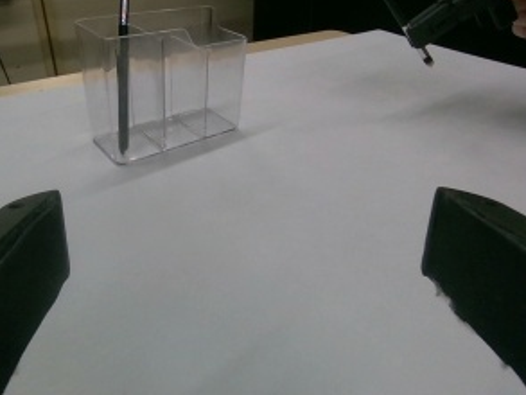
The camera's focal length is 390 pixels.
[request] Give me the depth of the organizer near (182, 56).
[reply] Roughly 0.293 m.
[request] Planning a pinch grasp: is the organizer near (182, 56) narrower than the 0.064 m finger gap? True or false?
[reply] False.
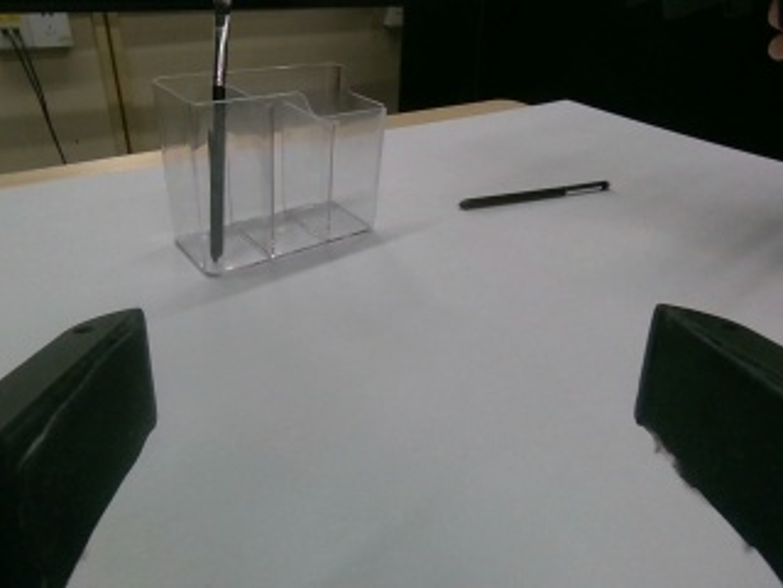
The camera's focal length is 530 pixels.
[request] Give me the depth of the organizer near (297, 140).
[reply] Roughly 0.297 m.
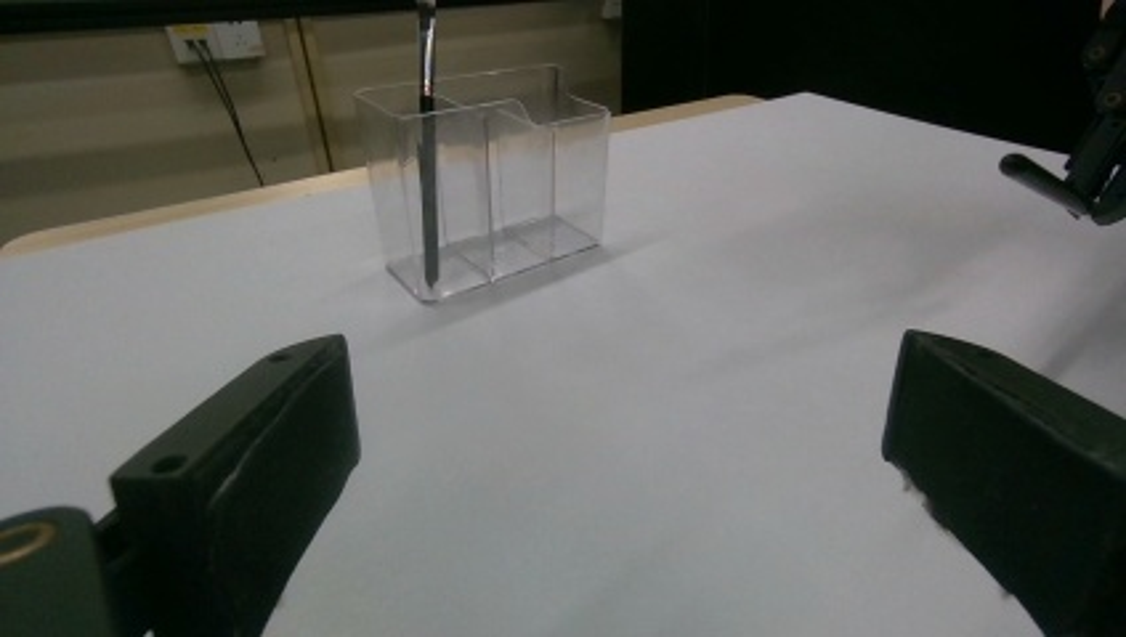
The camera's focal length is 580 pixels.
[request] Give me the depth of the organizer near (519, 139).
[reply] Roughly 0.293 m.
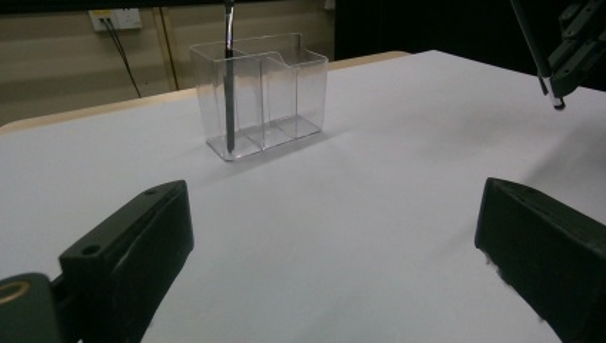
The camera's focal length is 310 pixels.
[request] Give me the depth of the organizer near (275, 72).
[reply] Roughly 0.289 m.
